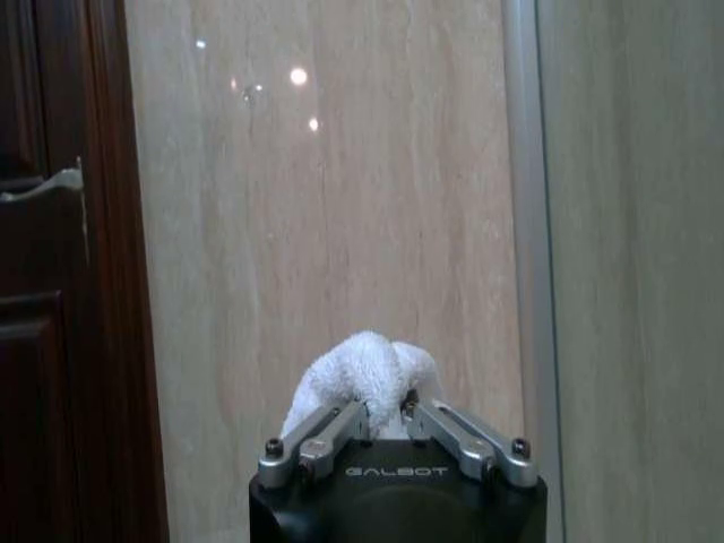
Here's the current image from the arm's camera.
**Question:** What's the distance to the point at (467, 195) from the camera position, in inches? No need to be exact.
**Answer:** About 20 inches.

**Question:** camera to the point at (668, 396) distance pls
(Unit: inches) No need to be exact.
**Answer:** About 21 inches.

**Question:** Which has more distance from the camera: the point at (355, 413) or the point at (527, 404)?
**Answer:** The point at (527, 404).

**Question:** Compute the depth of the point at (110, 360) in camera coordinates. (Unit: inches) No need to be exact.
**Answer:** About 19 inches.

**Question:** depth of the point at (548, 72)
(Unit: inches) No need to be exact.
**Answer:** About 19 inches.

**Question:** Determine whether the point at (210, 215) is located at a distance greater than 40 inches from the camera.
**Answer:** No.

